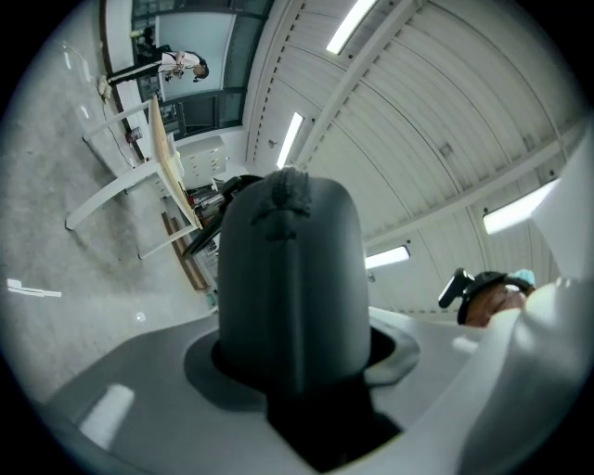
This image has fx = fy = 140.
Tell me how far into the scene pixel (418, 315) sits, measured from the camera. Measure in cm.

about 199.2 centimeters

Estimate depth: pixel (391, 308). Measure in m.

about 2.363 meters

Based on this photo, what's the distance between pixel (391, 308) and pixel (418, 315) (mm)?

about 560 millimeters

